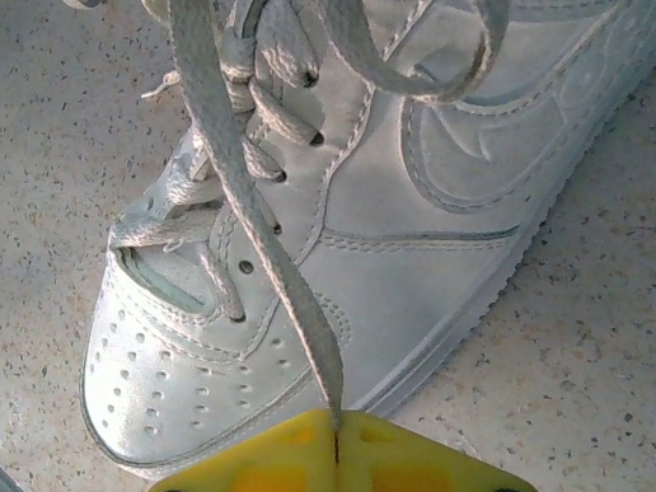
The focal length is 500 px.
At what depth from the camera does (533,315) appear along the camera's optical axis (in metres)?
0.154

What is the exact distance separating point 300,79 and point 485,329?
106 mm

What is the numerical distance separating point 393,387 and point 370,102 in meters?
0.087

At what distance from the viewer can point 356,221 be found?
0.371 ft

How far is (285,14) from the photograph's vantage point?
81 millimetres

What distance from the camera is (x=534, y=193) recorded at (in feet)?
0.366

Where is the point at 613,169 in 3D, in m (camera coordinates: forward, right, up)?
(0.146, 0.084, 0.023)

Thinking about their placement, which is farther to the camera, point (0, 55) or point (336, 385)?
point (0, 55)

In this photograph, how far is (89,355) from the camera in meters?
0.159

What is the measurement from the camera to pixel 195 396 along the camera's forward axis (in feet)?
0.458

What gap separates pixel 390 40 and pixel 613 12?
0.039 meters

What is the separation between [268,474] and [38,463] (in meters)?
0.236

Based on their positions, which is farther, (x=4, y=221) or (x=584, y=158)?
(x=4, y=221)

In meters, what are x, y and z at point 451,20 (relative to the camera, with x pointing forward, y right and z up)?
(0.081, 0.020, 0.037)

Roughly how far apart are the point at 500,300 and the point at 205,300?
0.092 metres

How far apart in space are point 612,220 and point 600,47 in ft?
0.236

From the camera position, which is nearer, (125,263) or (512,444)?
(125,263)

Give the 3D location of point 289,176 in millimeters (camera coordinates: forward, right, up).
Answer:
(107, -8, 15)

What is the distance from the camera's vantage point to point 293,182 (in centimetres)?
10.8

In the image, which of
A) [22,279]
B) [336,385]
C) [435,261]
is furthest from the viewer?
[22,279]

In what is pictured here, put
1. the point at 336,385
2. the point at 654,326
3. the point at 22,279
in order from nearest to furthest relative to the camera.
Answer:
the point at 336,385 < the point at 654,326 < the point at 22,279

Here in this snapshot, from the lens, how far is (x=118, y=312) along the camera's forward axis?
0.464 ft

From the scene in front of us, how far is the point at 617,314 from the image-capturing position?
0.473ft
